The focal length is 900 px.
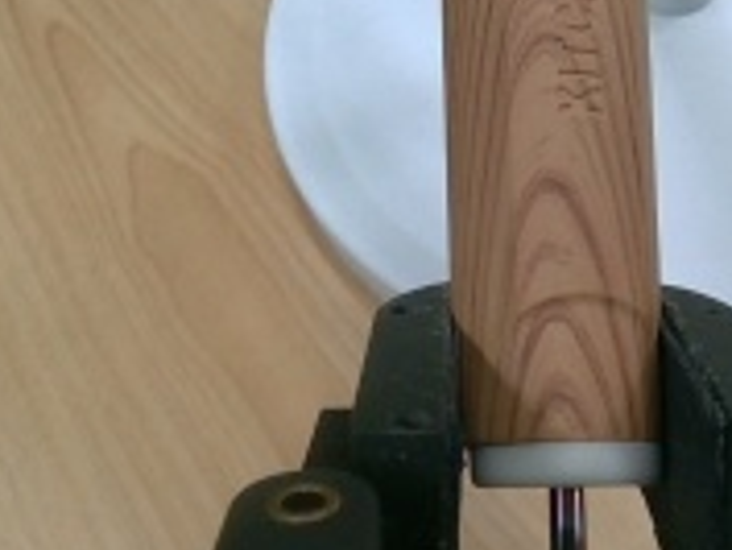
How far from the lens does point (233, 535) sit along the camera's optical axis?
6.8 centimetres

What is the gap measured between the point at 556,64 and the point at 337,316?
4.60 inches

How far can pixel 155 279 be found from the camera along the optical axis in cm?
22.5

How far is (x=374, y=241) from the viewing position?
0.658 feet

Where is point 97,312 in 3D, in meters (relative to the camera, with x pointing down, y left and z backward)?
(0.009, 0.063, -0.225)

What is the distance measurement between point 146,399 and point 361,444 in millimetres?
141

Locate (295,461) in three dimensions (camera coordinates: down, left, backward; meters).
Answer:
(0.039, 0.014, -0.192)

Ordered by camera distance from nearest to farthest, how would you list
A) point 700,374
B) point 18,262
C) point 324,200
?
point 700,374
point 324,200
point 18,262

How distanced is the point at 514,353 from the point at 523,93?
0.028 metres

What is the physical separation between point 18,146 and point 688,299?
0.209 meters

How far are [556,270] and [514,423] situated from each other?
0.017 m

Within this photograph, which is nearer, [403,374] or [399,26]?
[403,374]

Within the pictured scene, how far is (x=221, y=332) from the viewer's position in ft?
0.697

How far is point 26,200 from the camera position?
249 mm

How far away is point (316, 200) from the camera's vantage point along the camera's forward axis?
210 mm

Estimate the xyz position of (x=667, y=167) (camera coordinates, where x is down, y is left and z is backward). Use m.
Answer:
(-0.024, -0.066, -0.190)

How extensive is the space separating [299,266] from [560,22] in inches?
4.94

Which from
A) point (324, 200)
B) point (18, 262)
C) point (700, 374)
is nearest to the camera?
point (700, 374)

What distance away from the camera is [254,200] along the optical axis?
0.229 metres

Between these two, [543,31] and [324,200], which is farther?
[324,200]

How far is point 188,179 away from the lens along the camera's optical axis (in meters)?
0.238

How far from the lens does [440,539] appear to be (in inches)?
3.02

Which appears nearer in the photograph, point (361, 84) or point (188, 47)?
point (361, 84)
